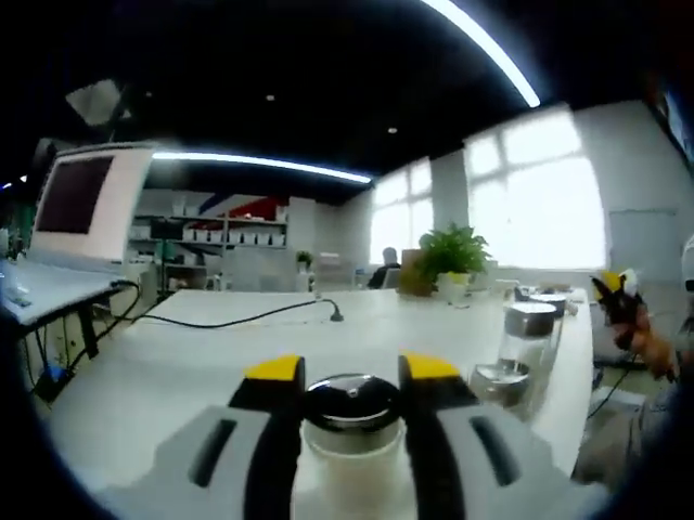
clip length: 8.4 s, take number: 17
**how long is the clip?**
8.4 s

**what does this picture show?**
a gripper reaching around a metal-lidded jar on a white table in a big room with bright windows.

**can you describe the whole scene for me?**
it's an office or workshop-like room with a dark ceiling, bright windows and a long white table. a gripper with yellow-tipped fingers is around a jar with a shiny lid, and more clear jars stand to the right. there's a leafy plant further down the table and shelves full of bins at the back.

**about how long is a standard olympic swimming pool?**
50 metres

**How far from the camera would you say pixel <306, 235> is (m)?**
5.430 m

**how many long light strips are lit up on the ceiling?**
there are two long light strips lit up on the ceiling.

